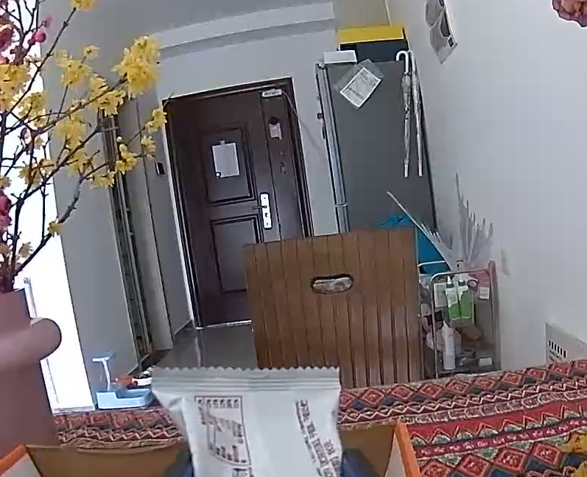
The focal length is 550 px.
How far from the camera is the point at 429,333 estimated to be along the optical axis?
1.99 m

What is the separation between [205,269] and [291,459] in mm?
4843

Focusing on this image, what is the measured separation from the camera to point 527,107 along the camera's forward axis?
4.773 ft

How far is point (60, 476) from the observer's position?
40.9 centimetres

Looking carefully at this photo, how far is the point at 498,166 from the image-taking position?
1825 mm

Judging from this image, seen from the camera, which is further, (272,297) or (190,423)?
(272,297)

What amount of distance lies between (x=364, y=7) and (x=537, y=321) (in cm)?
284.6

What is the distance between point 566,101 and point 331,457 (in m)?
1.33

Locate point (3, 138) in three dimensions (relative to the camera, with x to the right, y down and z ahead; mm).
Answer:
(-301, -116, 515)

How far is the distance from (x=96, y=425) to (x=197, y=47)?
4382mm

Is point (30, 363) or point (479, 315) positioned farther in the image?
point (479, 315)

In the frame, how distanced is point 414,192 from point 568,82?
1.91 metres

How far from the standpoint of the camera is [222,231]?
4.89 m

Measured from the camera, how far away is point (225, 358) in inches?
147.84

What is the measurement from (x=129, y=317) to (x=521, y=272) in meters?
2.62

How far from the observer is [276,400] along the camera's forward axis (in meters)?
0.14

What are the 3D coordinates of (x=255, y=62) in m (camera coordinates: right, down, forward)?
(-0.308, -1.525, 4.559)

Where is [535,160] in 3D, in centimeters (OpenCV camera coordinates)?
(69.4, -24.5, 147.1)

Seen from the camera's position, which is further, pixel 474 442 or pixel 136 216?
pixel 136 216

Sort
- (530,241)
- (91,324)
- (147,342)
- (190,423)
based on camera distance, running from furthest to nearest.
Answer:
(147,342) → (91,324) → (530,241) → (190,423)

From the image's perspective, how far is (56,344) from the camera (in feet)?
1.78

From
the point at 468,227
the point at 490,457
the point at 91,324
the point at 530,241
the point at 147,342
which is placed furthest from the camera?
the point at 147,342

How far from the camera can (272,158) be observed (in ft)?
15.98
